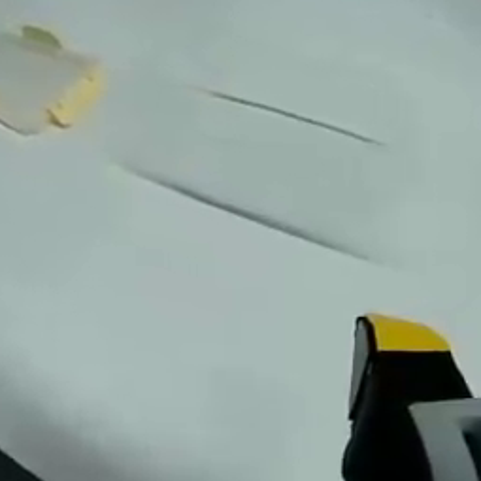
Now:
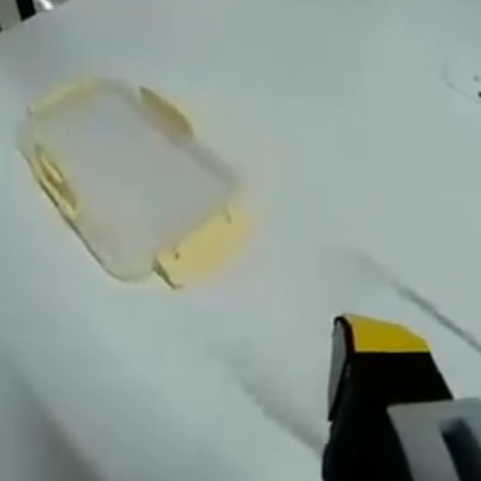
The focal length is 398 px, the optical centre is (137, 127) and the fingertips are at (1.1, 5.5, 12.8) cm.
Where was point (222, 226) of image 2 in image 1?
[87, 84]
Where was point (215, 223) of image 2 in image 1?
[82, 83]
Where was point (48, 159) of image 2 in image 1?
out of view
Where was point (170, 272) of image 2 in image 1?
[59, 117]
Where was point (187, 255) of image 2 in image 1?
[68, 105]
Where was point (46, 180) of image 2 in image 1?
out of view
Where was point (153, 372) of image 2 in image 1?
[60, 176]
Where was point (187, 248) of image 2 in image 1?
[67, 101]
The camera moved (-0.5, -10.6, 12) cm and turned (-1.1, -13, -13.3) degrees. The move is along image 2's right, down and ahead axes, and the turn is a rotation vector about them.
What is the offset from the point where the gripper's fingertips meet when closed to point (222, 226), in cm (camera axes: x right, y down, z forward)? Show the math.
In image 1: (87, 84)
Lens distortion: small
Without the rotation = (87, 84) rotated by (1.1, 13, 13.3) degrees = (189, 76)
Disparity in y = 76 − 226 = -150 px
Pixels from centre = 76 − 127 = -51 px
Depth = (focal length × move down − pixels from centre × move ahead) / disparity = (398 × (-10.6) − (-51) × 12) / (-150) = (-4218.8 − (-612)) / (-150) = -3606.8 / (-150) = 24.0 cm
Right of the camera ≈ 5.4 cm
Down from the camera ≈ 6.2 cm
From the fingertips = (right, down, depth) − fingertips = (5.4, 6.2, 24.0) − (1.1, 5.5, 12.8) = (4.3, 0.7, 11.2) cm
Is that point where the fingertips would close? no
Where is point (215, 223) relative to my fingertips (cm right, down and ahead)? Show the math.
In image 1: (82, 83)
Lens distortion: small
Without the rotation = (82, 83) rotated by (1.1, 13, 13.3) degrees = (184, 74)
Disparity in y = 74 − 223 = -149 px
Pixels from centre = 74 − 127 = -53 px
Depth = (focal length × move down − pixels from centre × move ahead) / disparity = (398 × (-10.6) − (-53) × 12) / (-149) = (-4218.8 − (-636)) / (-149) = -3582.8 / (-149) = 24.0 cm
Right of the camera ≈ 4.9 cm
Down from the camera ≈ 6.0 cm
From the fingertips = (right, down, depth) − fingertips = (4.9, 6.0, 24.0) − (1.1, 5.5, 12.8) = (3.8, 0.5, 11.2) cm
Is that point where the fingertips would close? no
